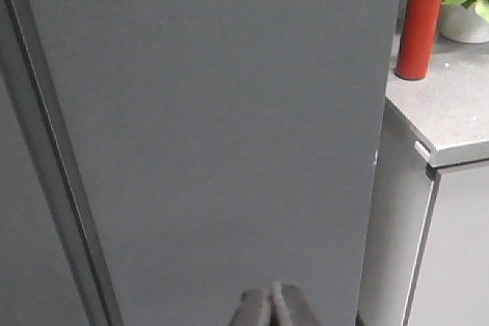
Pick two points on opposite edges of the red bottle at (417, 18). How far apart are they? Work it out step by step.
Actual span ≈ 6.0 cm
Edge pixels: (405, 17), (437, 22)
Apparent span = √((437 − 405)² + (22 − 17)²) = 32 px
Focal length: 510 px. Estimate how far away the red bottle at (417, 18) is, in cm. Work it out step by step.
Distance = focal length × actual span / apparent span = 510 × 6.0 / 32 = 95.6 cm
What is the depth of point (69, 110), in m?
0.64
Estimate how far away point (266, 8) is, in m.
0.62
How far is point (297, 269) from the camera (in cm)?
89.5
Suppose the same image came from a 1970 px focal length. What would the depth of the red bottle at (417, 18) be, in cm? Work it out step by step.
Distance = focal length × actual span / apparent span = 1970 × 6.0 / 32 = 369.4 cm
